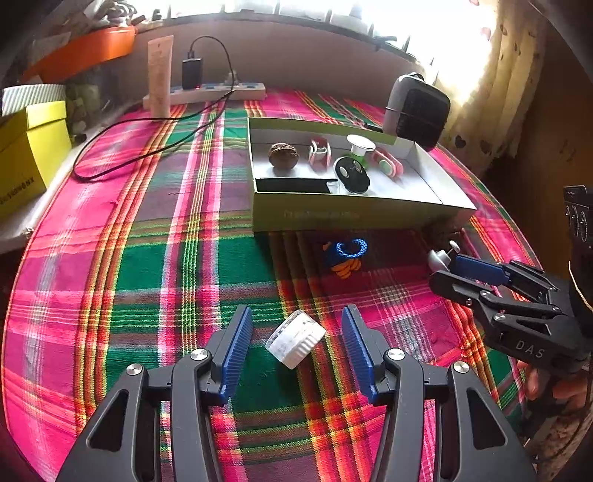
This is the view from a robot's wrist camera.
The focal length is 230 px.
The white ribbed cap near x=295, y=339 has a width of 19 mm.
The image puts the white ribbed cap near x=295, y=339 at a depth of 99 mm.
